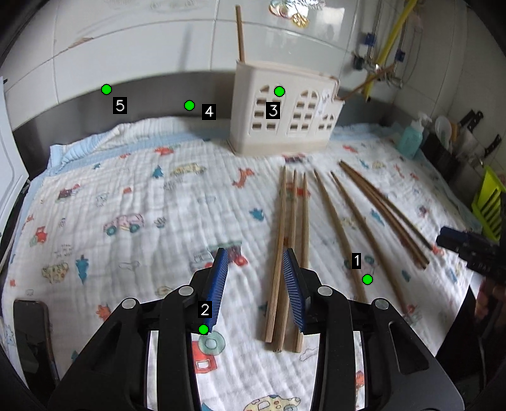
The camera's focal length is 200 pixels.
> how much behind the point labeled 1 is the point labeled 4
14 cm
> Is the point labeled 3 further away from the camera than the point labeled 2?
yes
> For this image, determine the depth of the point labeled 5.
22 cm
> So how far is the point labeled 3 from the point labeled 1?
26 cm
